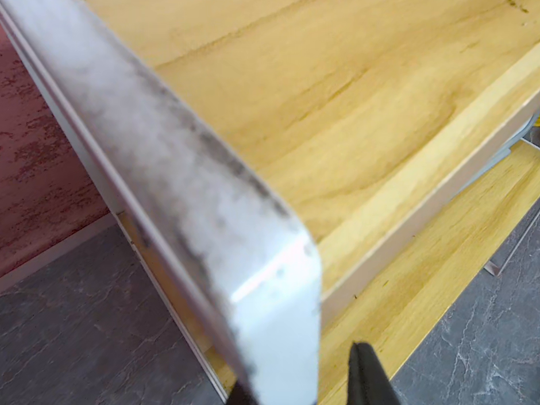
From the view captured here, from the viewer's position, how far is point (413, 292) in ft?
0.802

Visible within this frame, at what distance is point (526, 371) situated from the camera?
1.185 ft

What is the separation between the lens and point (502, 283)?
41.0 centimetres

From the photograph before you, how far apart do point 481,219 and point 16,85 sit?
1.367ft

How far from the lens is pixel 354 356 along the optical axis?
0.096m

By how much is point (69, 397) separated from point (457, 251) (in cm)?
35.5

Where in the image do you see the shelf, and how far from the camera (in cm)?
(332, 0), 12.3 cm

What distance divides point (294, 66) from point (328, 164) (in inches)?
1.38

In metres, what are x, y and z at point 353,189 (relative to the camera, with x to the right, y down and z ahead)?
(0.017, -0.003, 0.078)

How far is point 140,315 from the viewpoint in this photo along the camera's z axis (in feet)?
1.410

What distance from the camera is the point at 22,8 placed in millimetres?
83

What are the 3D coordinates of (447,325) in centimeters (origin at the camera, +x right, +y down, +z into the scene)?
(18.0, 11.4, 39.1)

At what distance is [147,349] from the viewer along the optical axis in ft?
1.345

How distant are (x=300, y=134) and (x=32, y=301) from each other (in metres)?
0.453

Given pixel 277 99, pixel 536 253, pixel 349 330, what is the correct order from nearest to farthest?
1. pixel 277 99
2. pixel 349 330
3. pixel 536 253

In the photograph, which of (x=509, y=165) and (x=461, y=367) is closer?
(x=509, y=165)

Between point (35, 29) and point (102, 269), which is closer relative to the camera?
point (35, 29)

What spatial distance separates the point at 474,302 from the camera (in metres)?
0.401
